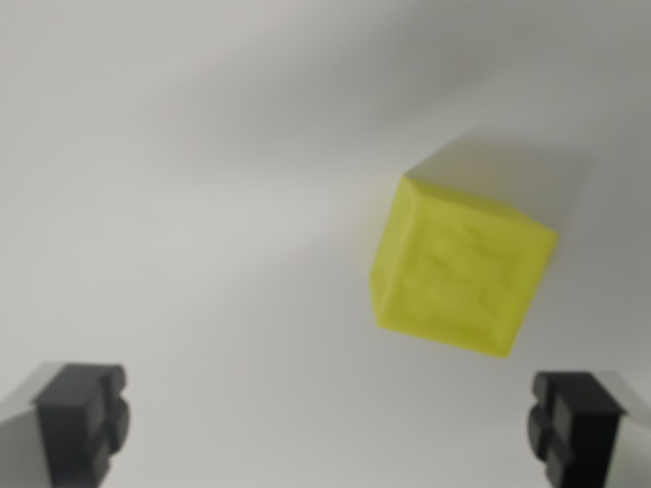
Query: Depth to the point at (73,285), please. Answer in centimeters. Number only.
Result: 25.8
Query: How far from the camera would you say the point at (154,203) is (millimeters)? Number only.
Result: 245
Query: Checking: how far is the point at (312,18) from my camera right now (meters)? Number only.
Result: 0.222
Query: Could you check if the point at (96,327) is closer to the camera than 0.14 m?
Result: nope
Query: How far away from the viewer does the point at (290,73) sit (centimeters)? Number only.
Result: 22.8
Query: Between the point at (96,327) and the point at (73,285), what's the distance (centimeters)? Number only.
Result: 2.5
